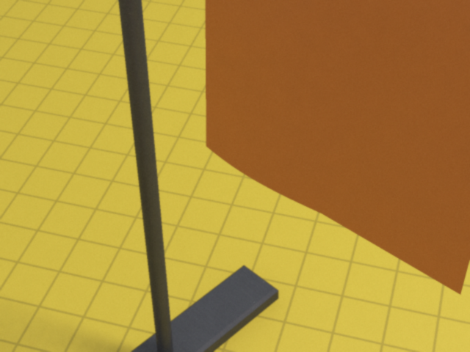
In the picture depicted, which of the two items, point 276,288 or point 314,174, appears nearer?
point 314,174

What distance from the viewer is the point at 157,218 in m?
0.420

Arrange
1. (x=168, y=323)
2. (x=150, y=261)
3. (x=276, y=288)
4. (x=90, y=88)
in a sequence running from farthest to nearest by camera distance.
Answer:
(x=90, y=88)
(x=276, y=288)
(x=168, y=323)
(x=150, y=261)

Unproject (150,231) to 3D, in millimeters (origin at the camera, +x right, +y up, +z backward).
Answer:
(-41, -27, -425)

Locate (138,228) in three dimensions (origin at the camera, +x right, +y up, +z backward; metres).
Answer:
(-0.065, -0.036, -0.587)

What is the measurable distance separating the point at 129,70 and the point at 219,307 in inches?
8.07

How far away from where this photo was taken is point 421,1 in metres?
0.228

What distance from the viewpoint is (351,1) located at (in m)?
0.244

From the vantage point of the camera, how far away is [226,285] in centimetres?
53.3

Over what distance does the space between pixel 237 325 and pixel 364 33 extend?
300 millimetres

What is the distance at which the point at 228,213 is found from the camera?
0.597m

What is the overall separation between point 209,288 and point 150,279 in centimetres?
10.2

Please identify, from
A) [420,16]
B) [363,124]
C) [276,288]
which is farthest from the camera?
[276,288]

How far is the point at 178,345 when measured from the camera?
50.0cm

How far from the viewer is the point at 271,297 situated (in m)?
0.530

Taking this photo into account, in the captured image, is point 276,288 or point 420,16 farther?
point 276,288

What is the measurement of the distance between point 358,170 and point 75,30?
538mm

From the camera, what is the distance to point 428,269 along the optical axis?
0.915 feet

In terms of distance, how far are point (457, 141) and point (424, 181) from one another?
2.2 cm

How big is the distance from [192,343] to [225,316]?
0.027 metres

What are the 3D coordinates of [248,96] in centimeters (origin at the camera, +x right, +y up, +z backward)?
(0.5, 2.7, -29.4)

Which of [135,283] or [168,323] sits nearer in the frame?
[168,323]

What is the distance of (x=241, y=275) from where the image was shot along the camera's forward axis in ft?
1.770
